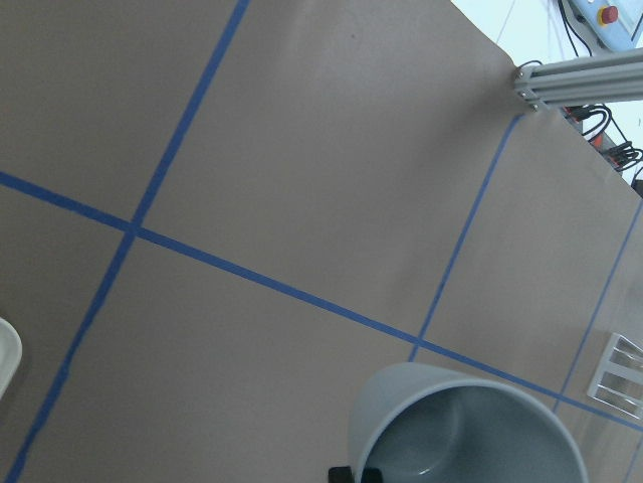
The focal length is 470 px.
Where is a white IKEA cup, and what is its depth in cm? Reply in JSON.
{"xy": [436, 445], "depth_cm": 24.5}
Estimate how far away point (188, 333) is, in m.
0.47
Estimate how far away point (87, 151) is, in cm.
40.1
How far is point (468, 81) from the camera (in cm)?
60.3
